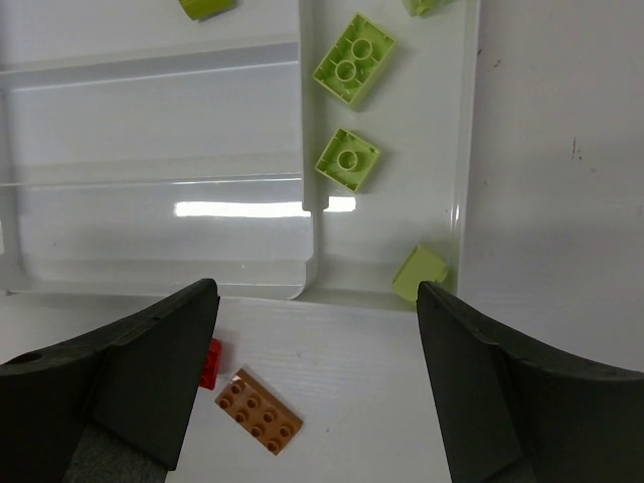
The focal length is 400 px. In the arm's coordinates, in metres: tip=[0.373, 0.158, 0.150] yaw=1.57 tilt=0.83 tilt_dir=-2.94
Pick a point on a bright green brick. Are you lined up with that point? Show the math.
Bright green brick: pixel (358, 57)
Where the gripper would land, going straight down: (365, 254)
Offset right in the picture ≈ -0.002 m
Offset up in the picture ≈ 0.127 m
Picture right, in the arm's axes = (cos(yaw), sin(yaw)) = (cos(1.57), sin(1.57)) = (0.001, 1.000)
Picture up, in the arm's axes = (-sin(yaw), cos(yaw)) = (-1.000, 0.001)
Move = offset right · picture right + offset up · picture up = -0.002 · (0.001, 1.000) + 0.127 · (-1.000, 0.001) = (-0.127, -0.002) m
Goal = tip + move = (0.373, 0.158) + (-0.127, -0.002) = (0.246, 0.156) m
Length of the move = √((-0.127)² + (-0.002)²) = 0.127 m
Lined up (within 0.02 m)? 0.127 ≥ 0.02, so no
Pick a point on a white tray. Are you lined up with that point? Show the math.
White tray: pixel (148, 116)
Where the gripper would land, going straight down: (365, 254)
Offset right in the picture ≈ -0.164 m
Offset up in the picture ≈ 0.102 m
Picture right, in the arm's axes = (cos(yaw), sin(yaw)) = (cos(1.57), sin(1.57)) = (0.001, 1.000)
Picture up, in the arm's axes = (-sin(yaw), cos(yaw)) = (-1.000, 0.001)
Move = offset right · picture right + offset up · picture up = -0.164 · (0.001, 1.000) + 0.102 · (-1.000, 0.001) = (-0.102, -0.164) m
Goal = tip + move = (0.373, 0.158) + (-0.102, -0.164) = (0.271, -0.006) m
Length of the move = √((-0.102)² + (-0.164)²) = 0.193 m
Lined up (within 0.02 m)? 0.193 ≥ 0.02, so no
